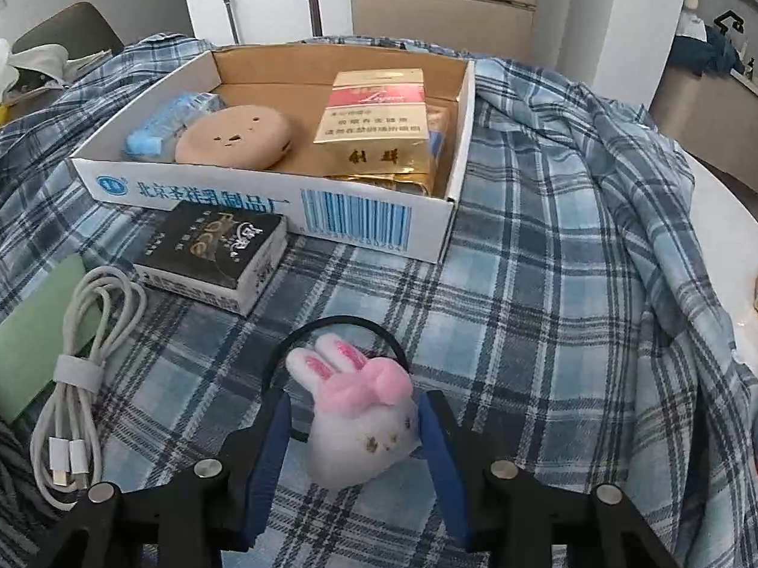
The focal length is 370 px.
If I'm looking through this camera, how far away is the cardboard box seen at column 286, row 77? Report lengths in inches. Roughly is fine. Leave out the unit. 11
For the small white plush rabbit seen at column 366, row 413, is its width over 0.79 inches? Reply YES or NO. YES
